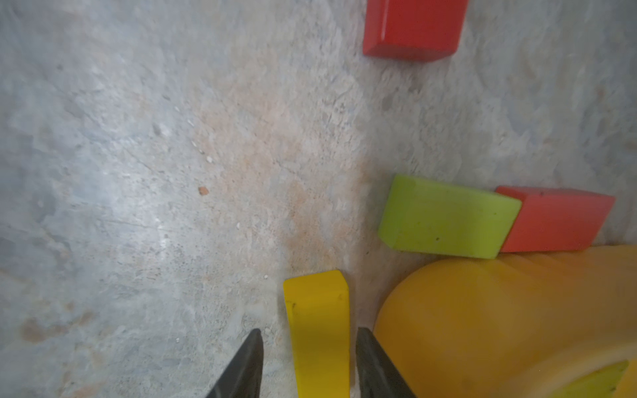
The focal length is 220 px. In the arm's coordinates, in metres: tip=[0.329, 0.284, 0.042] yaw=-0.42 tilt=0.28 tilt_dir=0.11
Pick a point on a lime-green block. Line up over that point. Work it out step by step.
Lime-green block: at (439, 217)
Where the gripper would land: (299, 296)
Error right in the image ≈ 0.059 m
Error up in the image ≈ 0.044 m
Image right, in the arm's axes = (cos(yaw), sin(yaw)) = (cos(-0.42), sin(-0.42)) = (0.913, -0.408)
Image up, in the arm's axes = (-sin(yaw), cos(yaw)) = (0.408, 0.913)
Move = error right × image right + error up × image up = 0.059 × (0.913, -0.408) + 0.044 × (0.408, 0.913) = (0.072, 0.016) m
Target = tip + move = (0.329, 0.284) + (0.072, 0.016) = (0.401, 0.300) m
Length of the move = √(0.072² + 0.016²) = 0.074 m
Lined up before moving (within 0.02 m)? 0.074 ≥ 0.02, so no
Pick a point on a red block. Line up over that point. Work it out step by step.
Red block: at (560, 219)
Where the gripper would land: (299, 296)
Error right in the image ≈ 0.133 m
Error up in the image ≈ 0.039 m
Image right, in the arm's axes = (cos(yaw), sin(yaw)) = (cos(-0.42), sin(-0.42)) = (0.913, -0.408)
Image up, in the arm's axes = (-sin(yaw), cos(yaw)) = (0.408, 0.913)
Move = error right × image right + error up × image up = 0.133 × (0.913, -0.408) + 0.039 × (0.408, 0.913) = (0.137, -0.019) m
Target = tip + move = (0.329, 0.284) + (0.137, -0.019) = (0.466, 0.265) m
Length of the move = √(0.137² + (-0.019)²) = 0.138 m
Lined up before moving (within 0.02 m)? 0.138 ≥ 0.02, so no
